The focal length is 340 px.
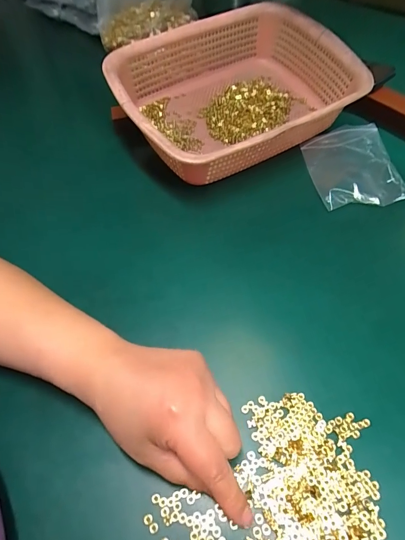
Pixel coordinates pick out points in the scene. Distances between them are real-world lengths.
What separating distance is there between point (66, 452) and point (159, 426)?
0.10 metres

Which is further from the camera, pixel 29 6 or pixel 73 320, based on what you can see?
pixel 29 6

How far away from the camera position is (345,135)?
0.46 m

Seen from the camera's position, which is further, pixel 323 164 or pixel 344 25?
pixel 344 25

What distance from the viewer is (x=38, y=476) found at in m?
0.24

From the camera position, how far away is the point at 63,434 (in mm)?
255

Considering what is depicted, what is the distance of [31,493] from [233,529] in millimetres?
139

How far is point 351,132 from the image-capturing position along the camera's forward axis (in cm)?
45.4

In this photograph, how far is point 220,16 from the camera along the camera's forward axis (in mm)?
474

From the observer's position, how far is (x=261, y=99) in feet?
1.62

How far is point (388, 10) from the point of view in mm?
742

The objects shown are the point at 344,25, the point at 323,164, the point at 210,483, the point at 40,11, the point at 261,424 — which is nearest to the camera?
the point at 210,483

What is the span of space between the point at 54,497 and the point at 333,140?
1.602 ft

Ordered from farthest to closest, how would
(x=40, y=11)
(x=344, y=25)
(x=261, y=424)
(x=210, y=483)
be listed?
(x=40, y=11)
(x=344, y=25)
(x=261, y=424)
(x=210, y=483)

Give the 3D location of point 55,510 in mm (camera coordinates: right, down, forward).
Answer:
(-98, 160, 225)

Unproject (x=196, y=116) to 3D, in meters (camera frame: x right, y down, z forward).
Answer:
(-0.009, -0.218, 0.487)

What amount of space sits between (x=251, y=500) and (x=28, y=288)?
0.760 feet

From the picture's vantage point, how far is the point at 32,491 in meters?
0.23

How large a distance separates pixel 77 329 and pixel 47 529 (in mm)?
128

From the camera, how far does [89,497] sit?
22.8cm

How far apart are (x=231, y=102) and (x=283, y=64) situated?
13.0cm

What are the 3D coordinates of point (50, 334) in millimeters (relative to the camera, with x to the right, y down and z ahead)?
(-112, 47, 251)
